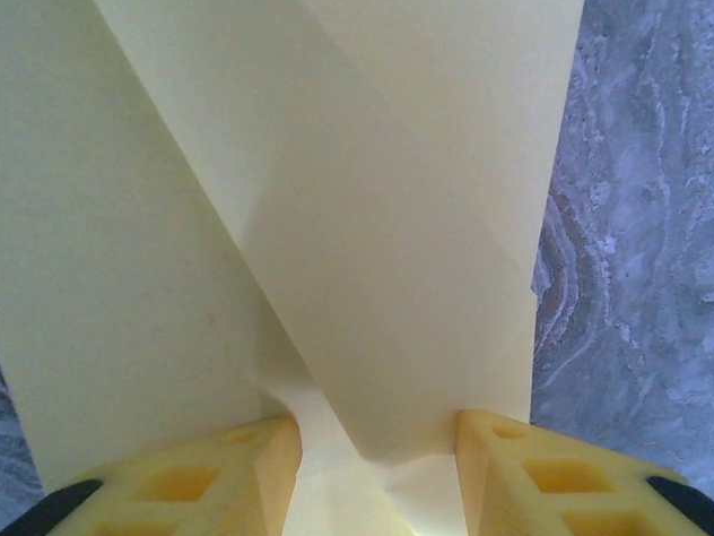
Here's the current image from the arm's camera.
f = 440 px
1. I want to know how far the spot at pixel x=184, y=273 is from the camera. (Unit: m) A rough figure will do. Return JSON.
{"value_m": 0.07}
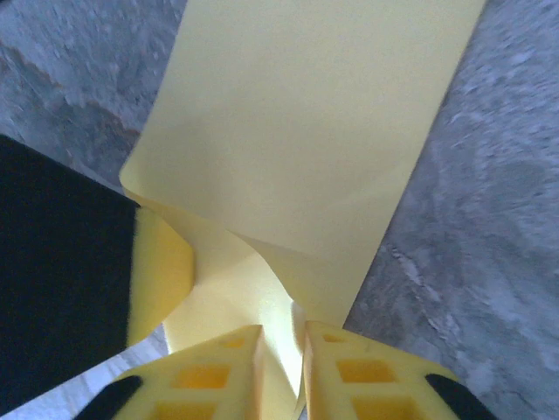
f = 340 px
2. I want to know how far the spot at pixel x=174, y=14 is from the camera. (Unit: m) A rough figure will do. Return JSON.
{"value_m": 0.13}
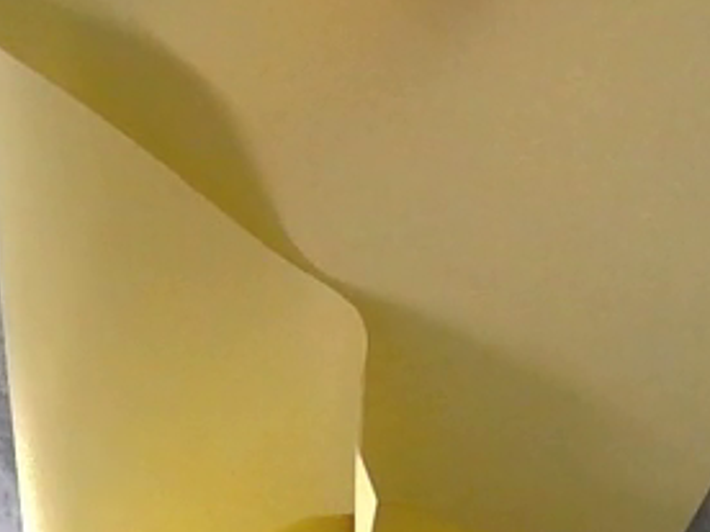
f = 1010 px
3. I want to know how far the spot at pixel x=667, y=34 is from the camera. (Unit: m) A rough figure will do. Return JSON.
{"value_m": 0.11}
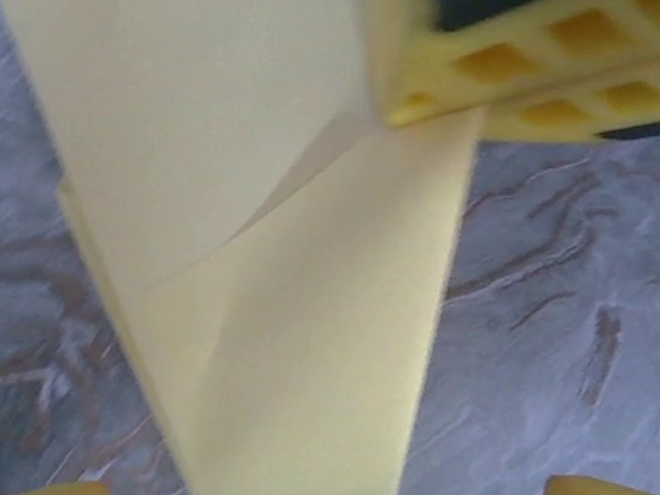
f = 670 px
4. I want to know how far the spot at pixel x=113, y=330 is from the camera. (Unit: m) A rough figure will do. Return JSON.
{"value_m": 0.15}
